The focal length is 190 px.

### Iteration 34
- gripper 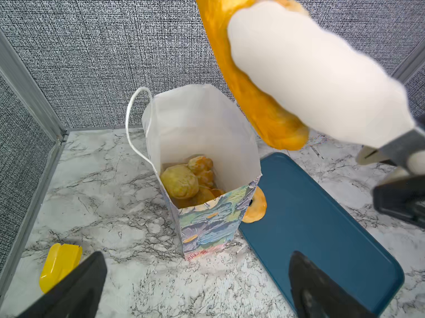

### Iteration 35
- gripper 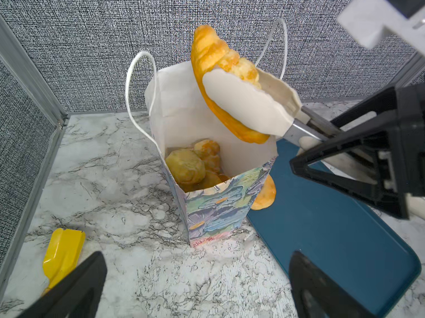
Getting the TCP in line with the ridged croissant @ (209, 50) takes 1.6 cm to the right and 9.1 cm up.
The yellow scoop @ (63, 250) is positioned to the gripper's left.
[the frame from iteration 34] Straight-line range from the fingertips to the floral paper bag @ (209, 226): 20.9 cm.
